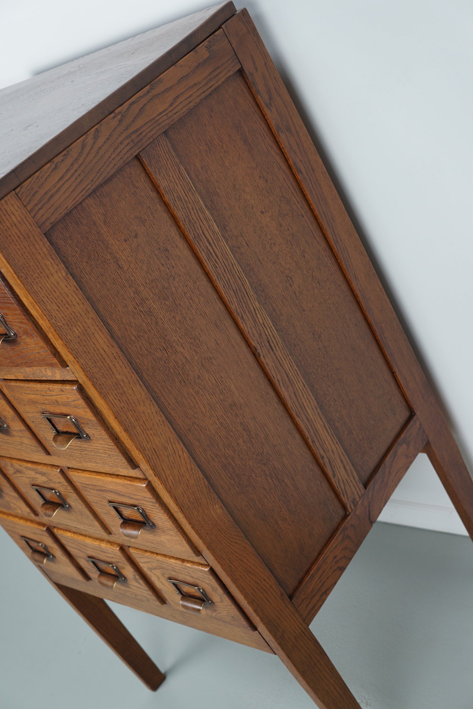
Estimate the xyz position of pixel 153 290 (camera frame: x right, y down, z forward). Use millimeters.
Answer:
(-113, -86, 807)

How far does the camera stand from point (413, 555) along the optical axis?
1.60 metres

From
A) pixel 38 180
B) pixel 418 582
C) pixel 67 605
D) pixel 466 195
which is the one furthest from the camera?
pixel 67 605

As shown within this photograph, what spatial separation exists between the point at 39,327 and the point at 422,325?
0.78m

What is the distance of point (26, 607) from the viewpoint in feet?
6.98

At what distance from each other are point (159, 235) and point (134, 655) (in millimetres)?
1196

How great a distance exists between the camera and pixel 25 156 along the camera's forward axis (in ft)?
2.21

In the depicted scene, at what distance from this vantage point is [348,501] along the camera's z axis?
3.47 ft

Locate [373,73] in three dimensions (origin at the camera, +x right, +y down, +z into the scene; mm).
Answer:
(226, -463, 985)

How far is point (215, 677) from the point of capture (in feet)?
5.04

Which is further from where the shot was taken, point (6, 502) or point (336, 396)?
point (6, 502)

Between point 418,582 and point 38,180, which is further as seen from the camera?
point 418,582

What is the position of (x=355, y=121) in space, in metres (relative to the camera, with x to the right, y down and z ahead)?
(0.21, -0.41, 1.04)

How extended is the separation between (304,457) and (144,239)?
0.44 m

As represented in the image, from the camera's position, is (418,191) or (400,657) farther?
(400,657)

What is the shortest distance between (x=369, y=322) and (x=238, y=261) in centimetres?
33

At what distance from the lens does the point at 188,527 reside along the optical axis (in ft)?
2.76

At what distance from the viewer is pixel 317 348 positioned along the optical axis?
3.37 feet

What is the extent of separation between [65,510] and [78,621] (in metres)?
1.08

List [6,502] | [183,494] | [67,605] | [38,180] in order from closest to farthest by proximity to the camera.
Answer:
[38,180]
[183,494]
[6,502]
[67,605]

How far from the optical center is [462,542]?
1556 mm

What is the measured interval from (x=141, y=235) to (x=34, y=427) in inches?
15.0

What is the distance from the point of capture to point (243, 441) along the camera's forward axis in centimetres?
91
